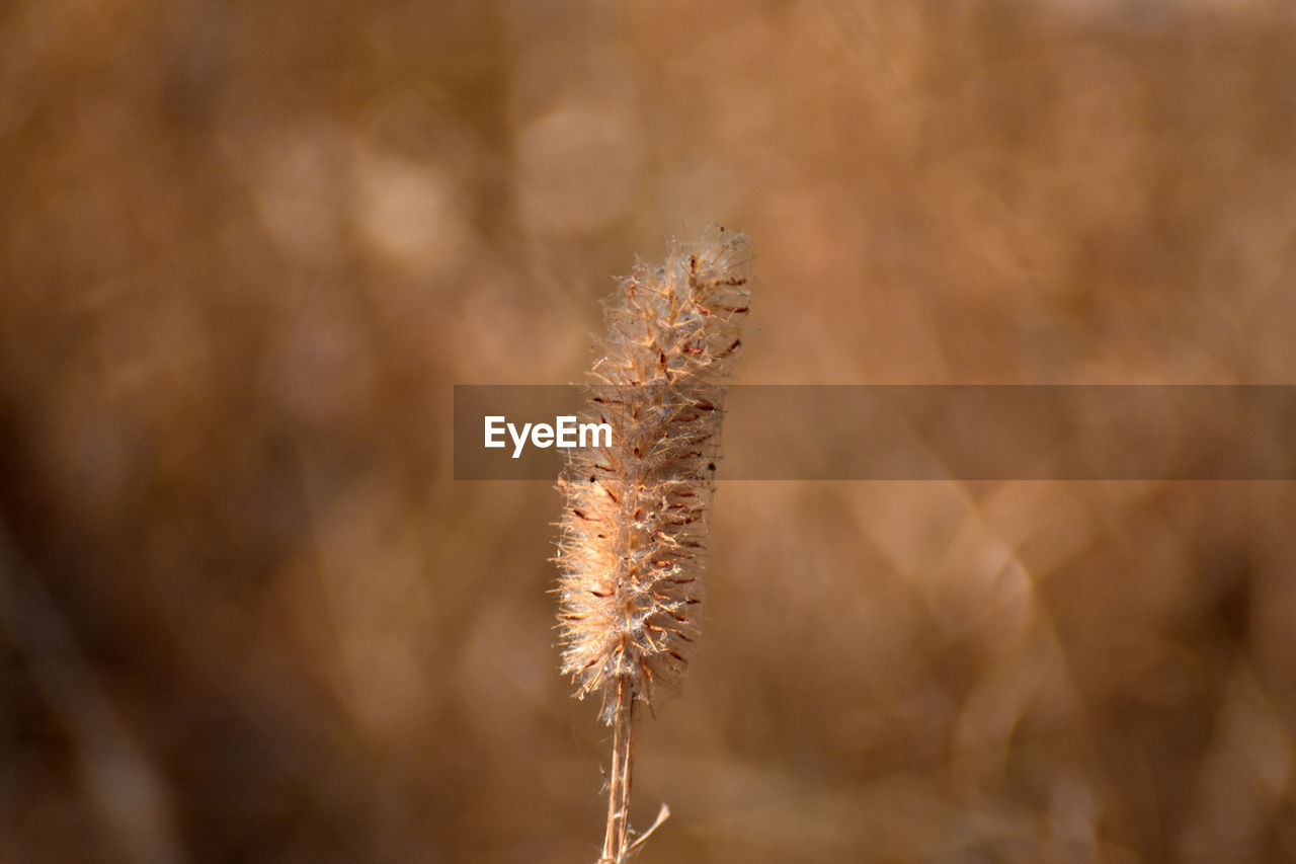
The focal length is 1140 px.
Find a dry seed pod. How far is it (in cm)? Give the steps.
Position in the image: (648, 470)
Edges: (605, 719), (707, 229)
Size in pixels = √((707 - 605)² + (719 - 229)²) = 501 px
Physical size ≈ 5.1 cm
Distance = focal length × physical size / size in pixels = 1140 × 5.1 / 501 = 11.6 cm
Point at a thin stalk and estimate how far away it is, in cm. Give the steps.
Position in the image: (620, 776)
Edges: (615, 863), (625, 678)
Size in pixels = √((625 - 615)² + (863 - 678)²) = 185 px
Physical size ≈ 1.9 cm
Distance = focal length × physical size / size in pixels = 1140 × 1.9 / 185 = 11.7 cm
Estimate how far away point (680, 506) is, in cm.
11.5
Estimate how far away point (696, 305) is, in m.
0.114
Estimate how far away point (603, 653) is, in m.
0.115
